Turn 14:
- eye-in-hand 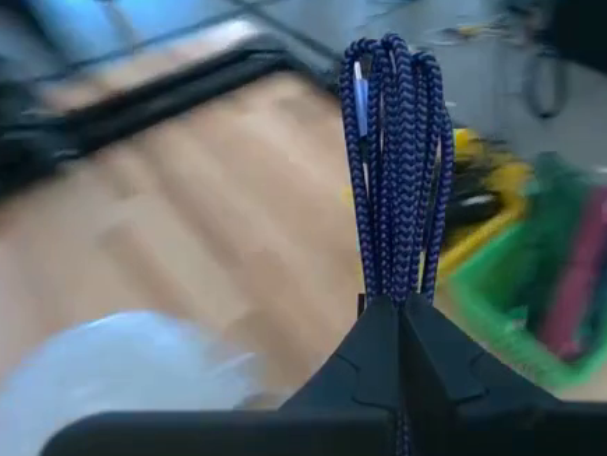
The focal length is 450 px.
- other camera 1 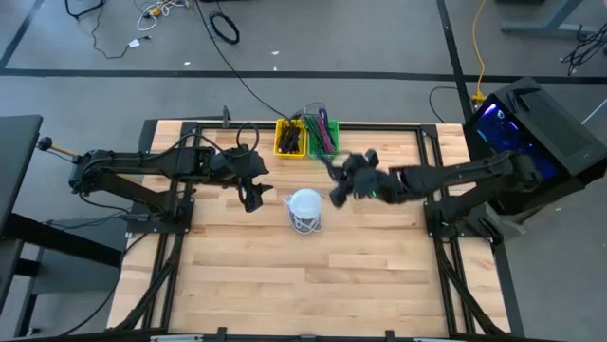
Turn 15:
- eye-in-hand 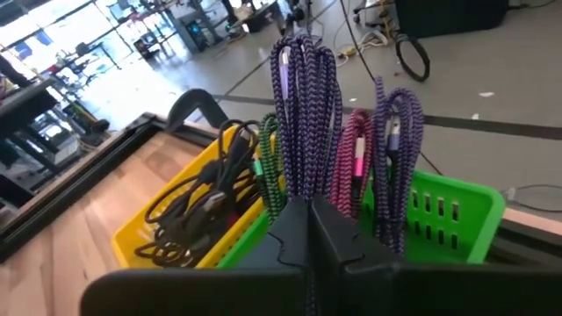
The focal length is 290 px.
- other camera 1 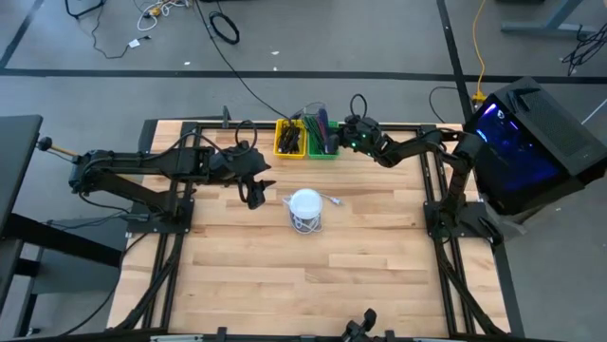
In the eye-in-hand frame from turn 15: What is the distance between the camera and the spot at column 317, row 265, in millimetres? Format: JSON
{"result_mm": 85}

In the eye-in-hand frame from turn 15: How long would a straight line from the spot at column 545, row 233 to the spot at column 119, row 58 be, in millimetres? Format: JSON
{"result_mm": 5203}

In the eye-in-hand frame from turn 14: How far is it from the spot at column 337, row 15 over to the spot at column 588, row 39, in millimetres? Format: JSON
{"result_mm": 1384}

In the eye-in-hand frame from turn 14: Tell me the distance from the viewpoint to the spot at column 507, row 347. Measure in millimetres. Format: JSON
{"result_mm": 320}

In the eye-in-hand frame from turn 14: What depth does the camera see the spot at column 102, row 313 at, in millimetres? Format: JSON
{"result_mm": 413}

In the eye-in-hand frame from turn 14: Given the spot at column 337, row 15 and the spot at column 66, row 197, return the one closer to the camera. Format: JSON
{"result": "spot at column 66, row 197"}

